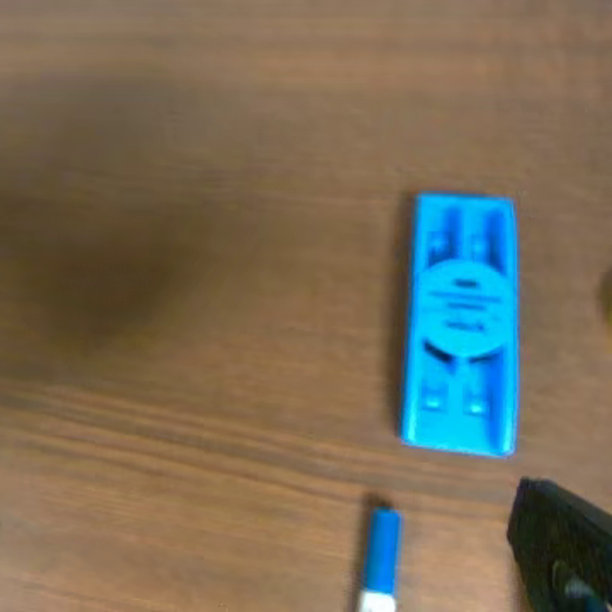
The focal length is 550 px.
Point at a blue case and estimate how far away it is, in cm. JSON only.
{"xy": [459, 393], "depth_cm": 29.2}
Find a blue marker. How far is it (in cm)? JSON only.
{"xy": [381, 563], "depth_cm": 26.2}
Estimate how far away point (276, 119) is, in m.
0.384
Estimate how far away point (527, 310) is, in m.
0.314
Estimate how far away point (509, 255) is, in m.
0.300
